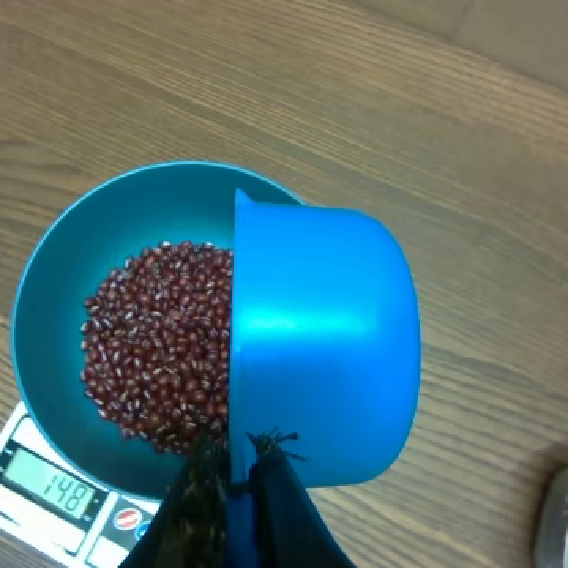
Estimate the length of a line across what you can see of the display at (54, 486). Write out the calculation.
Real size ≈ 5.2 cm
Opposite edges: (9, 460), (86, 505)
Size in the image = √((86 − 9)² + (505 − 460)²) = 89 px
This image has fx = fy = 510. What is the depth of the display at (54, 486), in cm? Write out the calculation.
Distance from the camera = focal length × real size / size in the image = 510 × 5.2 / 89 = 29.8 cm
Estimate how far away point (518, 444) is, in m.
0.338
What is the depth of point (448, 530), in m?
0.318
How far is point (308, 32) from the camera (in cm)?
43.3
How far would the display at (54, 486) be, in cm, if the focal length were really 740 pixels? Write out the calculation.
Distance from the camera = focal length × real size / size in the image = 740 × 5.2 / 89 = 43.2 cm
